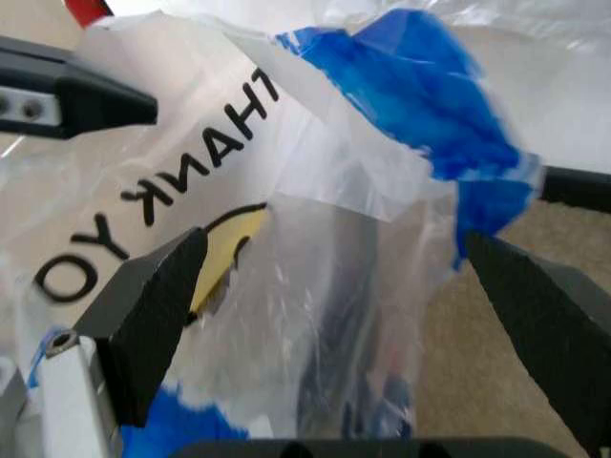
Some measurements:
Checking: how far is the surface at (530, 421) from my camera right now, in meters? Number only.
0.359

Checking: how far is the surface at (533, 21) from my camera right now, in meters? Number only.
0.283

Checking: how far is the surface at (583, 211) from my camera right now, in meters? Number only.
0.428

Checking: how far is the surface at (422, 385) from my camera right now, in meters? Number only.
0.415

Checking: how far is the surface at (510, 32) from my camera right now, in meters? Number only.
0.327

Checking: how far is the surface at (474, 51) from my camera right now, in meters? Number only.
0.370

